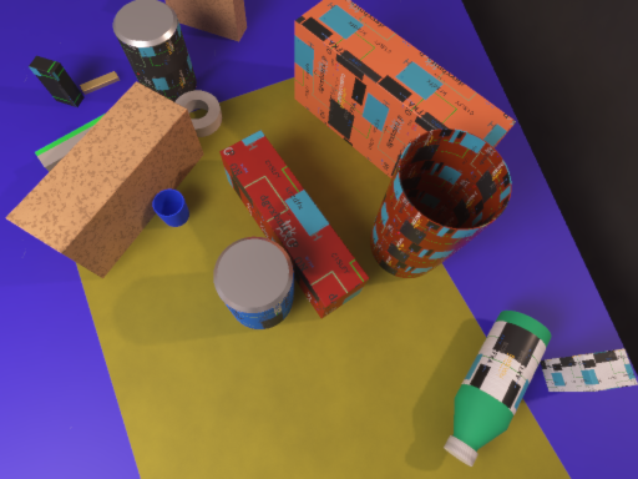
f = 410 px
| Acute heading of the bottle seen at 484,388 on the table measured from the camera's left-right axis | 55 deg |
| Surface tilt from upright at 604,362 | 90 deg |
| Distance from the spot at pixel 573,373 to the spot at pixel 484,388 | 3.8 inches |
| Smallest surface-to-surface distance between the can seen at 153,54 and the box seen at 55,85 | 3.1 inches |
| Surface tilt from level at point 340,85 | 90 deg |
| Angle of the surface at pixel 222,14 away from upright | 0 deg |
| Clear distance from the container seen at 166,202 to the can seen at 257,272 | 3.8 inches |
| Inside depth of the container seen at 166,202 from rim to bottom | 1.2 inches |
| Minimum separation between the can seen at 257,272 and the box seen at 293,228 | 0.3 inches |
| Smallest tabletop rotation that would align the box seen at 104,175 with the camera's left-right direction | 60 deg |
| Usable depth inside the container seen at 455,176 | 6.5 inches |
